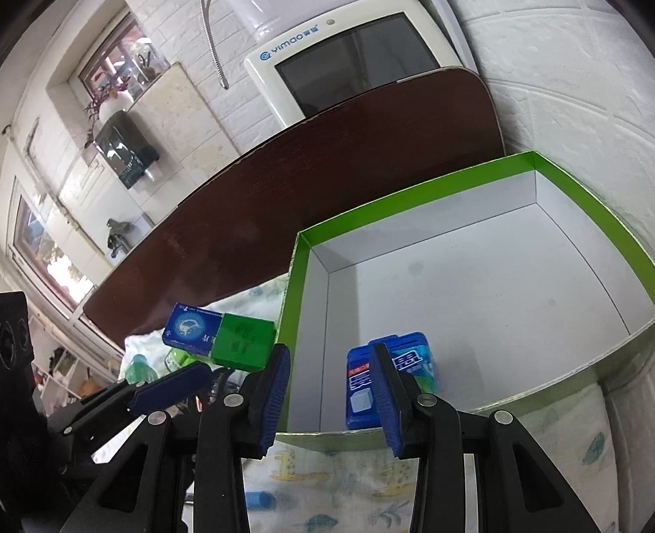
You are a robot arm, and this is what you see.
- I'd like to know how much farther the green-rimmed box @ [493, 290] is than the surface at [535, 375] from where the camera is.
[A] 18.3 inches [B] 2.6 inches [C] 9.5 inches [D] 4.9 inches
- B
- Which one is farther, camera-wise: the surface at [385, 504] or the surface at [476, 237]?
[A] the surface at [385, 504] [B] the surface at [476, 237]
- B
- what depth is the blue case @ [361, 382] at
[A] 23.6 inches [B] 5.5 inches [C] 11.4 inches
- B
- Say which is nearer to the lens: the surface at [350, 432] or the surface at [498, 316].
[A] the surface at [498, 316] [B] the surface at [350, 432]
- B
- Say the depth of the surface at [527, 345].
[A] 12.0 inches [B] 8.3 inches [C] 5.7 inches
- C
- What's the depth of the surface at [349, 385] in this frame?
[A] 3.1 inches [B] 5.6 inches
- B
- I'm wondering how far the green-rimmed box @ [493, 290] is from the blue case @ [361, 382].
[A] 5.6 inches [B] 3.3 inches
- A
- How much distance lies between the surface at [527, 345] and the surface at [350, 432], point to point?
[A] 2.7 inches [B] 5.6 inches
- B
